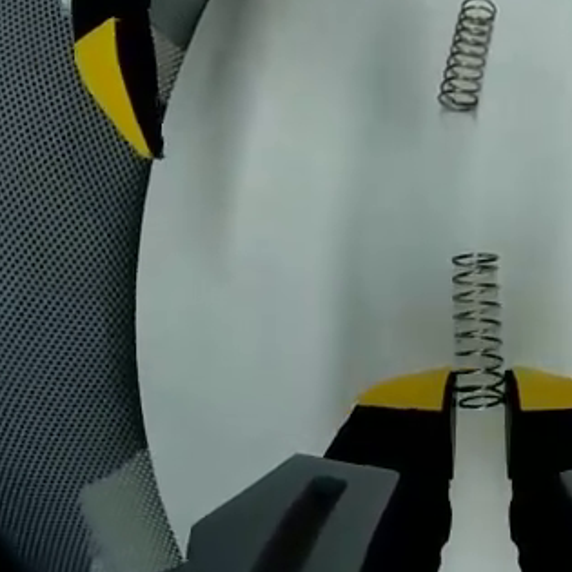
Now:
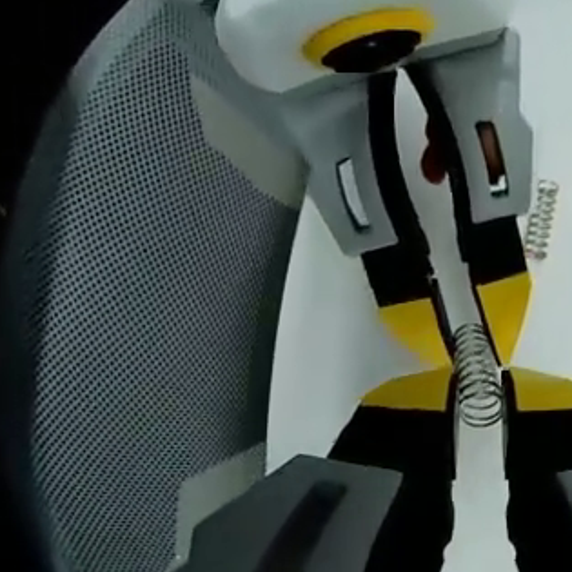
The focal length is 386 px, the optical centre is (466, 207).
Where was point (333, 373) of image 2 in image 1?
[189, 306]
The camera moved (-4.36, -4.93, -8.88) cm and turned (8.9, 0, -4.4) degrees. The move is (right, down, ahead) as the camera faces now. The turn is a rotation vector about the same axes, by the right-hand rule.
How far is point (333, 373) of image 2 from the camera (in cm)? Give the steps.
Match in image 1: (189, 306)
Lens distortion: too large to triangulate
Depth ~ 21.6 cm
